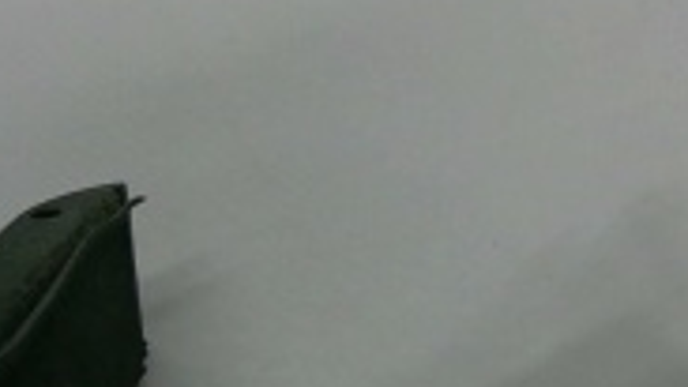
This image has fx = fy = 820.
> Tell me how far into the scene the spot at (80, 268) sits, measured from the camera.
The camera sees the spot at (80, 268) at a depth of 7.5 cm.
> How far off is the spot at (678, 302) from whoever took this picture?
Along the camera's viewing axis, the spot at (678, 302) is 11.7 cm out.
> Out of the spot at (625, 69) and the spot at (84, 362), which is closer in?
When the spot at (625, 69) and the spot at (84, 362) are compared by distance to the camera, the closer is the spot at (84, 362).
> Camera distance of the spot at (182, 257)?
In this image, the depth of the spot at (182, 257) is roughly 11.1 cm.
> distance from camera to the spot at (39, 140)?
In this image, the depth of the spot at (39, 140) is roughly 11.8 cm.
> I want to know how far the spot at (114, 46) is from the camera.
The spot at (114, 46) sits 12.7 cm from the camera.
